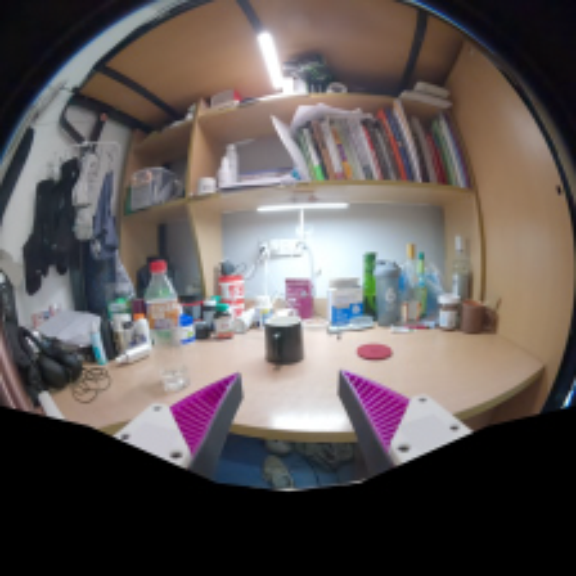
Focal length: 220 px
Distance of point (441, 183) from the lens? Answer in a sentence.
The image puts point (441, 183) at a depth of 570 millimetres.
Distance of the wooden desk near (284, 392) from the lens? Answer in a sentence.
The image puts the wooden desk near (284, 392) at a depth of 391 millimetres.
Distance of point (379, 446) from the lens? Answer in a sentence.
The image puts point (379, 446) at a depth of 64 millimetres.
Distance of point (371, 255) from the lens? Answer in a sentence.
The image puts point (371, 255) at a depth of 794 millimetres.
Distance of point (129, 248) from the lens? Answer in a sentence.
The image puts point (129, 248) at a depth of 796 millimetres.
